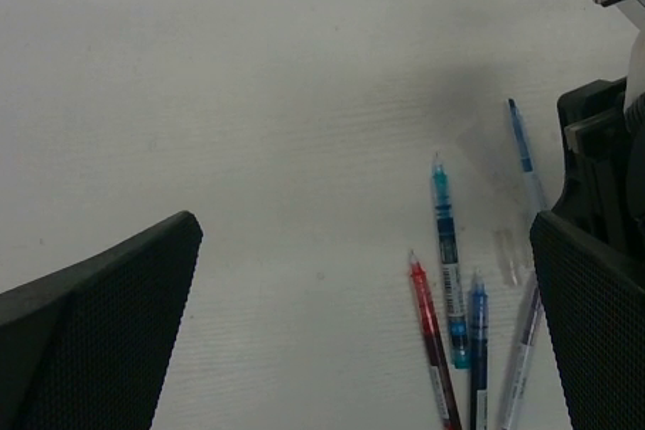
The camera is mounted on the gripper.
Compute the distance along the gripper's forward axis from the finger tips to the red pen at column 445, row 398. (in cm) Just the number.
2.5
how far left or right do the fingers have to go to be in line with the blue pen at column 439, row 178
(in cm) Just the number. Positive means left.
-3.8
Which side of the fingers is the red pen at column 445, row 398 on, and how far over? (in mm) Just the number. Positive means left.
-40
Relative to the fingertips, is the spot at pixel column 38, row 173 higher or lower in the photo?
higher
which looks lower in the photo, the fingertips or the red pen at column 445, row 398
the red pen at column 445, row 398
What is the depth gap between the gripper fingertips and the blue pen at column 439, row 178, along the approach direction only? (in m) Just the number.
0.125
